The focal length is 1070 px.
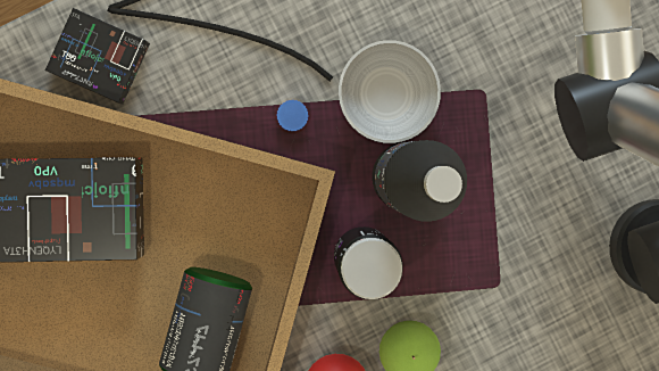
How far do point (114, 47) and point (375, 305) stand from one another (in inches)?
15.60

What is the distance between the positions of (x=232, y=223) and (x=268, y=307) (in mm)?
101

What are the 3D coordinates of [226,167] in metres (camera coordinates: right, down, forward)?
(-0.112, -0.019, 1.178)

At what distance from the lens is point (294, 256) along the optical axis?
118.3cm

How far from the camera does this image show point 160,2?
1.18 meters

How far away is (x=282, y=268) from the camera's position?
1183 millimetres

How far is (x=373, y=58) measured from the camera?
3.830ft

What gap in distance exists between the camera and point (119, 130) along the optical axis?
117.3 centimetres

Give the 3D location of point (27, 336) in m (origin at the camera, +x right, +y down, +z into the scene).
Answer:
(-0.325, 0.163, 1.176)

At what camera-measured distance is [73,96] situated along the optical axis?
3.854 feet

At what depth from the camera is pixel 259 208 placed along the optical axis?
118.0 cm

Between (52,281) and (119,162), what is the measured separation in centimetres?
16.2

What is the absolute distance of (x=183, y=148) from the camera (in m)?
1.18
